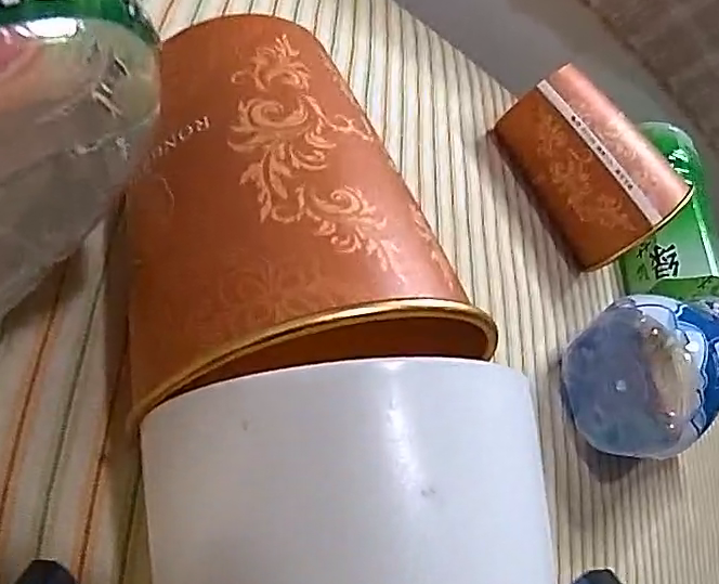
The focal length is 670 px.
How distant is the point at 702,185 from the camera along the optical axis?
370 mm

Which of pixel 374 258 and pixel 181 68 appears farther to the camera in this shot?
pixel 181 68

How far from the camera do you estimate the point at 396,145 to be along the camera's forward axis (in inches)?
10.11

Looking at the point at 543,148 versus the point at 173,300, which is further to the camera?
the point at 543,148

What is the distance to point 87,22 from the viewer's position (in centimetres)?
6.8

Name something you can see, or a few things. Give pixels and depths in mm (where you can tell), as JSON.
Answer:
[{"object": "orange patterned cup", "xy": [291, 216], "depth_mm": 112}, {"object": "green bottle", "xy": [681, 237]}, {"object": "blue bottle", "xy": [649, 378], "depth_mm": 231}]

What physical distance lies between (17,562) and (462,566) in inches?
3.28

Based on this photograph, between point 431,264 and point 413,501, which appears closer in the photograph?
point 413,501

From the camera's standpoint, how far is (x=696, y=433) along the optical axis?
23.0 centimetres

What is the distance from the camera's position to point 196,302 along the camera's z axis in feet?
0.359

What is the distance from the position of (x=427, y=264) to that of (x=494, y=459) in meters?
0.035

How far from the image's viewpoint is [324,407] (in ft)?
0.290

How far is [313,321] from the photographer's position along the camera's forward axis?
0.329 ft

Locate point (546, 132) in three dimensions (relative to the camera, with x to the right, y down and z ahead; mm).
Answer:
(86, -75, 294)

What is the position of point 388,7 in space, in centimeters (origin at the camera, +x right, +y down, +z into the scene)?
(1.6, -14.2, 31.0)

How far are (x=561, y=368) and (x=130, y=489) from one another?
0.643 ft

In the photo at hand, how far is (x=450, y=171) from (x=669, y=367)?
11.8cm

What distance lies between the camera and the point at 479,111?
322mm
